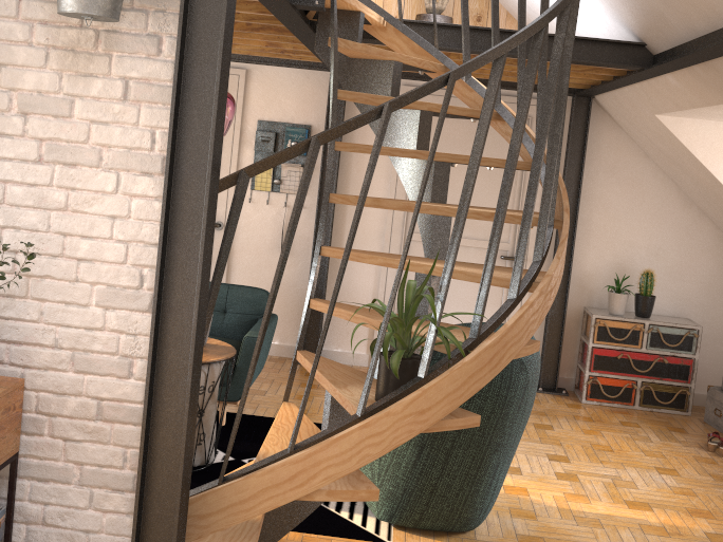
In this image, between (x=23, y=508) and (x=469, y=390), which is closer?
(x=23, y=508)

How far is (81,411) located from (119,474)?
0.76ft

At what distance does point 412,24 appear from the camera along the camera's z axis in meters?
5.10

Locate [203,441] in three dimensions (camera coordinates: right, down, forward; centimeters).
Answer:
(-83, 89, 498)

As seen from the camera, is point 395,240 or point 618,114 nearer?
point 618,114

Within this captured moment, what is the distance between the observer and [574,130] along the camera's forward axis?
731cm

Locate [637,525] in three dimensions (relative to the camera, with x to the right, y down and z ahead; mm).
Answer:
(1418, 1303, 4906)

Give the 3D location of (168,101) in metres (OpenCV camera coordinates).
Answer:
(-0.59, -0.51, 2.82)

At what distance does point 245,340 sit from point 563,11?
2961mm

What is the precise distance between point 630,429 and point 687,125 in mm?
2166

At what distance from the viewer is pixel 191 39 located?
9.03 ft

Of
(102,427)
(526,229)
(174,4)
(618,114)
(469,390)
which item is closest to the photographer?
(174,4)

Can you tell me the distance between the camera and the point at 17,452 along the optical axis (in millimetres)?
2944

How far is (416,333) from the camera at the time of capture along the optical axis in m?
3.54

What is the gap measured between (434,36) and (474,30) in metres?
0.33

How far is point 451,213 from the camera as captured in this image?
13.1 ft

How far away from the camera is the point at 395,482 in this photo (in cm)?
443

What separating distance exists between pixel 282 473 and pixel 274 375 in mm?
4071

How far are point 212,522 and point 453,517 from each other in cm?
167

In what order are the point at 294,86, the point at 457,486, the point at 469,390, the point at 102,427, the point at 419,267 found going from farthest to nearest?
the point at 294,86
the point at 457,486
the point at 419,267
the point at 469,390
the point at 102,427

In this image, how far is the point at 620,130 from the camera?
290 inches

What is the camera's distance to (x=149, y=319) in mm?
2907
